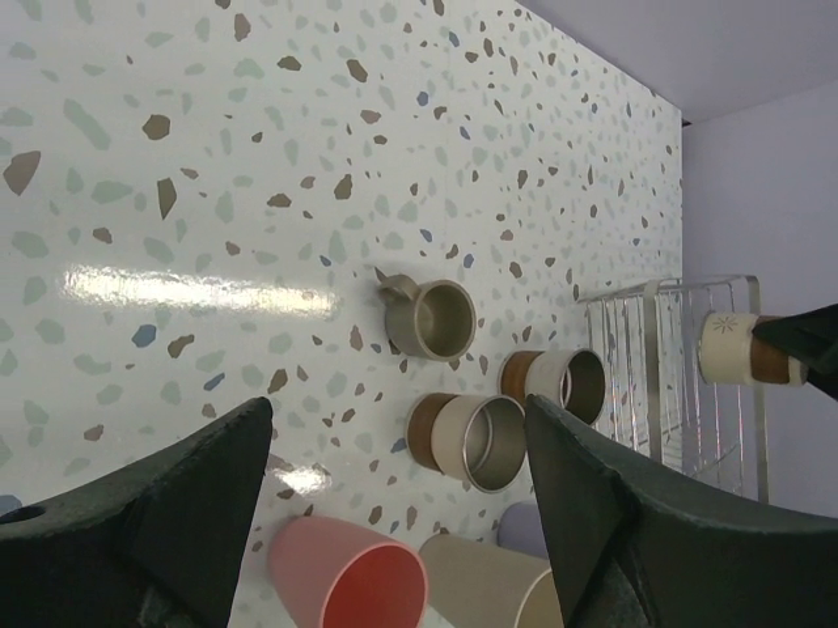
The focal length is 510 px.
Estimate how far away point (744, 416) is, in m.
0.777
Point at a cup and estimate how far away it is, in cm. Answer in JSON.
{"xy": [373, 568], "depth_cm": 35.0}
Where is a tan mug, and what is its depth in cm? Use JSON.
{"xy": [487, 425], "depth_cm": 46.1}
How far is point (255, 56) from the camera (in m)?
0.370
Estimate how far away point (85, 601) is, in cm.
6.4
